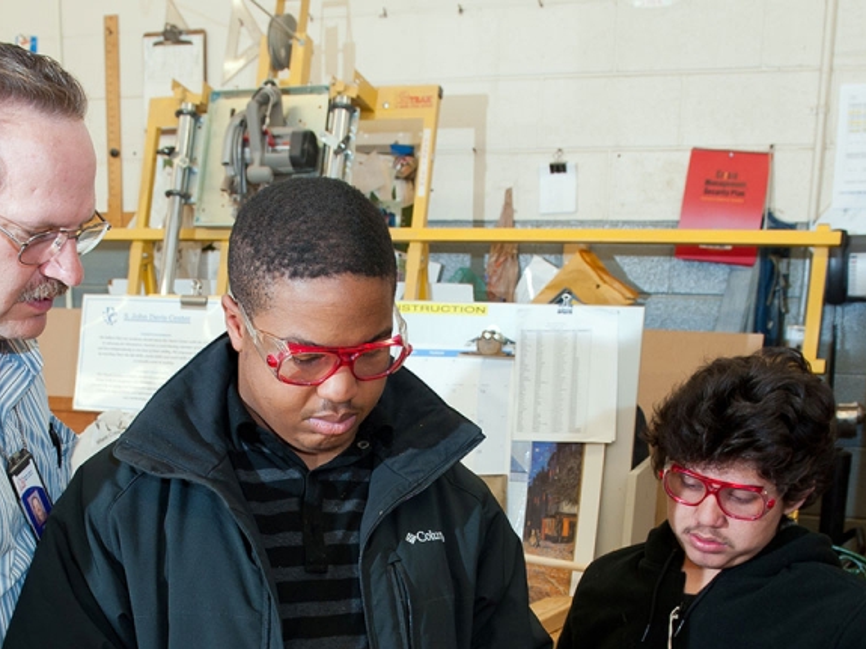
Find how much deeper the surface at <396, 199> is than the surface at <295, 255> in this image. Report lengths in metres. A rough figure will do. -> About 1.4 meters.
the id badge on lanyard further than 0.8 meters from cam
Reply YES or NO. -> YES.
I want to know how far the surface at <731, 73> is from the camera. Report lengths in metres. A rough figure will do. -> About 2.7 meters.
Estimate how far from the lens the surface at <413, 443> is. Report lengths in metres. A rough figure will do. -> About 1.3 meters.
